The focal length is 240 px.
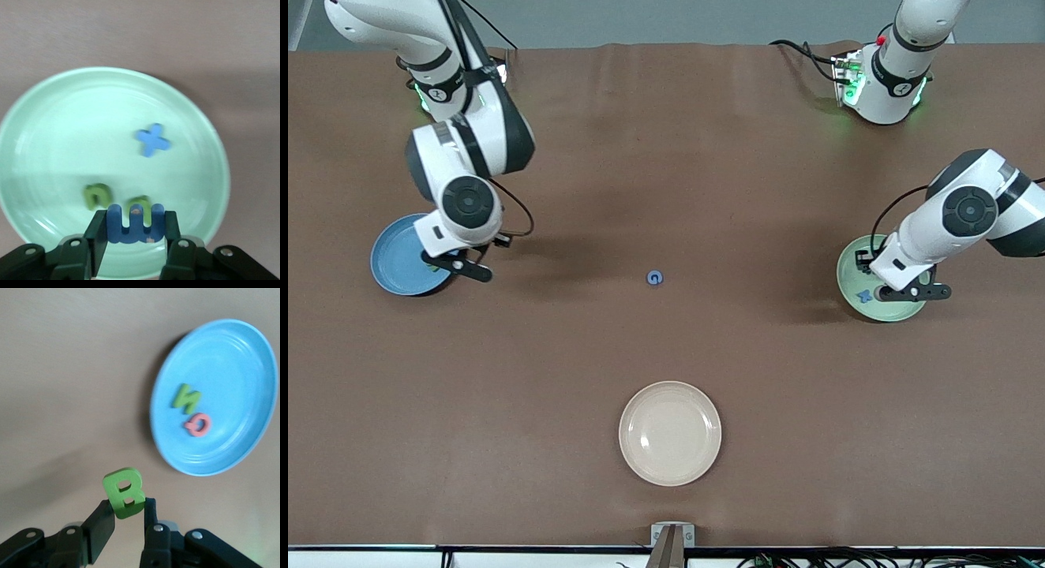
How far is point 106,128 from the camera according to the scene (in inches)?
8.46

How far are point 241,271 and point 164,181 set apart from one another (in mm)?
132

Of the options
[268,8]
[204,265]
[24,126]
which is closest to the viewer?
[204,265]

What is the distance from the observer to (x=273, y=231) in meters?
0.24

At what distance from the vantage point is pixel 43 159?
0.752ft

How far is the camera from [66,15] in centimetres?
19.5

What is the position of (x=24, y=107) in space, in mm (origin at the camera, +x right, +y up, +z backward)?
(-92, 26, -197)

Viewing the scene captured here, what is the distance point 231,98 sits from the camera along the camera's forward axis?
203mm

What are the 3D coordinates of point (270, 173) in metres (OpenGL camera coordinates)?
(0.121, -0.031, -0.219)

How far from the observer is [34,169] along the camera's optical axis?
0.759 ft

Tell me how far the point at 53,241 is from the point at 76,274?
0.18 metres

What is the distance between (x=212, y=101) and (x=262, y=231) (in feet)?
0.47

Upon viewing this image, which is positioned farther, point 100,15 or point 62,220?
point 62,220

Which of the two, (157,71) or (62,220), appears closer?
(157,71)

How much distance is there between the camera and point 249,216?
9.20 inches

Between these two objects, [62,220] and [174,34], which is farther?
[62,220]

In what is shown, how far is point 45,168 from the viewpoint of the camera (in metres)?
0.23

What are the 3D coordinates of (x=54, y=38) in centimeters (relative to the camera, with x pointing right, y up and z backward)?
(-7.0, 8.4, -20.1)

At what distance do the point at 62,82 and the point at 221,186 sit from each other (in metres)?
0.15

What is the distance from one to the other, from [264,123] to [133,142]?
4.55 inches

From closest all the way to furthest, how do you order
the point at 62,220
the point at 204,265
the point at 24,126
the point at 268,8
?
the point at 204,265, the point at 268,8, the point at 24,126, the point at 62,220

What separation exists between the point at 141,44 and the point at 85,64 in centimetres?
5.0

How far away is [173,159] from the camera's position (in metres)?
0.22
